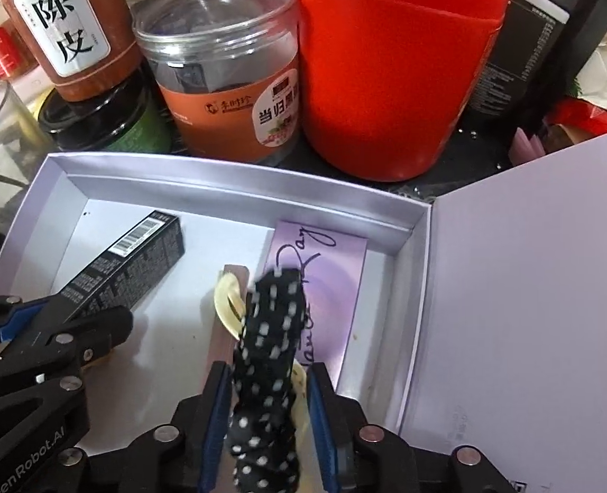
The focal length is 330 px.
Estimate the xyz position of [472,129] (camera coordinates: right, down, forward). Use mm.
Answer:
(139, -99, 230)

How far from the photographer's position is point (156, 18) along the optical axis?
4.61 inches

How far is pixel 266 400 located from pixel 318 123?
0.150 metres

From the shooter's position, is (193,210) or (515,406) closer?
(515,406)

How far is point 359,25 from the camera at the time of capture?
0.368 ft

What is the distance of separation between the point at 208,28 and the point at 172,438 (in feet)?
0.516

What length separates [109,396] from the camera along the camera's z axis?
0.149 metres

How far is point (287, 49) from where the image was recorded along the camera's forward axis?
0.141 m

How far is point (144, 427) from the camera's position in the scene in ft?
0.468

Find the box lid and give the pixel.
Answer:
[567, 295]

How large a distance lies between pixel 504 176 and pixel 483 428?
0.087 m

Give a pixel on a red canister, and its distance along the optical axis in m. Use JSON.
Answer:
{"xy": [397, 52], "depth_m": 0.118}

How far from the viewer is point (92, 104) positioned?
0.465 feet

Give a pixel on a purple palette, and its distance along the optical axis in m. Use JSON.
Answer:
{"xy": [323, 284], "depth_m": 0.161}

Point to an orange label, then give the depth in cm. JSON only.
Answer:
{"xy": [215, 129], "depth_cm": 16.5}

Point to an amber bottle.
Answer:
(64, 15)

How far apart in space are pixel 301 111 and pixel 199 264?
0.370ft

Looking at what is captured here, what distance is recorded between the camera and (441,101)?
0.464 feet

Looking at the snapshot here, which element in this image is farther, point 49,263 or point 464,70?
point 49,263

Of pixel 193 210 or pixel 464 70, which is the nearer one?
pixel 464 70

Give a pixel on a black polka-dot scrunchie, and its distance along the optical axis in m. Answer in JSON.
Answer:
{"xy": [270, 374], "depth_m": 0.105}

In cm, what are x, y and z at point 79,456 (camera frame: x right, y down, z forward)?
(-5.3, 4.9, 5.2)

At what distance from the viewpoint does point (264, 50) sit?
0.435 ft
